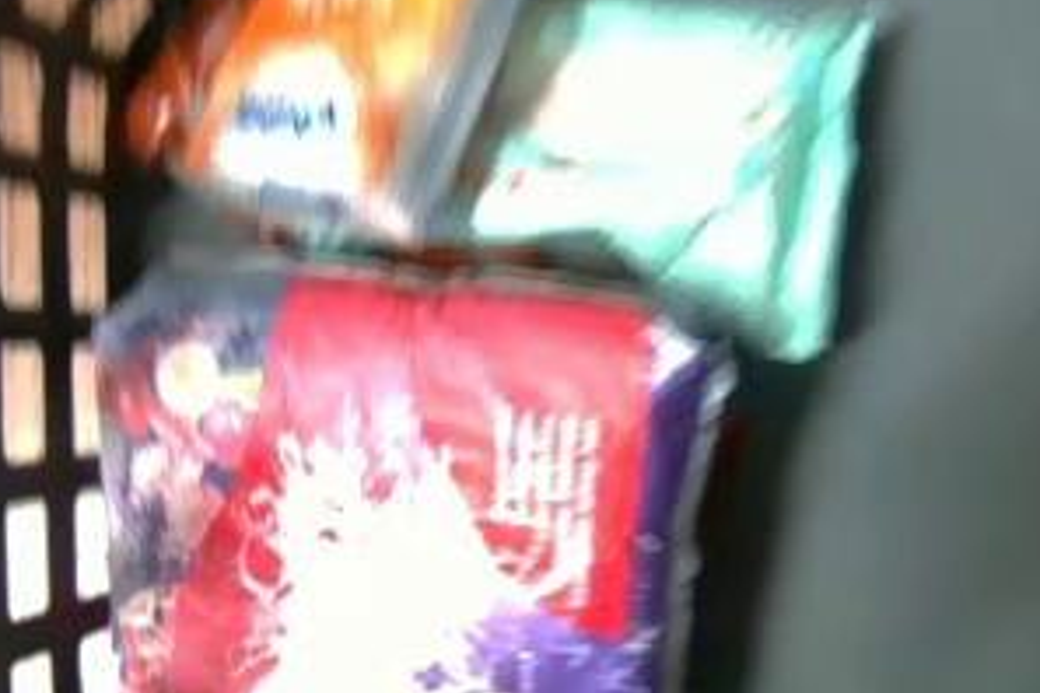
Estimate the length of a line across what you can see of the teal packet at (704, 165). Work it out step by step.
Real size ≈ 8.8 cm
Opposite edges: (477, 131), (847, 187)
Size in pixels = √((847 - 477)² + (187 - 131)²) = 374 px
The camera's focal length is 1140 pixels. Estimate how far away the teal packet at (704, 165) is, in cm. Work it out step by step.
Depth = focal length · real size / size in pixels = 1140 · 8.8 / 374 = 26.8 cm
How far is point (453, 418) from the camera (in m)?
0.224
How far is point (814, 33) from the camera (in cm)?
27.2
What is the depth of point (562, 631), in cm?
22.8
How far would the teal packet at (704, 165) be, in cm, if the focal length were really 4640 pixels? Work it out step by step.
Depth = focal length · real size / size in pixels = 4640 · 8.8 / 374 = 109.2 cm
